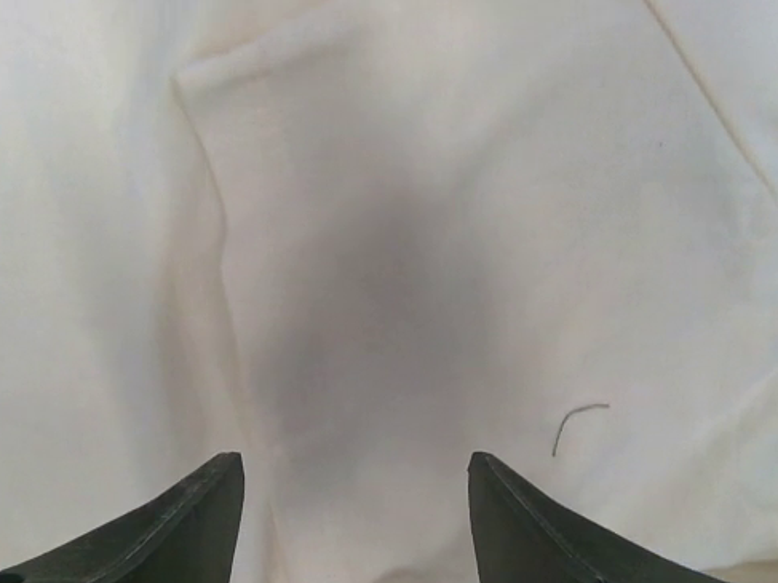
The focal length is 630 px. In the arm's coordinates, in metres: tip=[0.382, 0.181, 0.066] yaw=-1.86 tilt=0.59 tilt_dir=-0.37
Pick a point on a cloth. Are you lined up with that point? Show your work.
Cloth: at (347, 240)
Going straight down, the gripper lands at: (347, 403)
Error right in the image ≈ 0.000 m
Error up in the image ≈ 0.050 m
Image right, in the arm's axes = (cos(yaw), sin(yaw)) = (cos(-1.86), sin(-1.86)) = (-0.285, -0.958)
Image up, in the arm's axes = (-sin(yaw), cos(yaw)) = (0.958, -0.285)
Move = error right × image right + error up × image up = 0.000 × (-0.285, -0.958) + 0.050 × (0.958, -0.285) = (0.048, -0.014) m
Target = tip + move = (0.382, 0.181) + (0.048, -0.014) = (0.430, 0.167) m
Distance to move = √(0.048² + (-0.014)²) = 0.050 m
Lined up (within 0.02 m)? 0.050 ≥ 0.02, so no
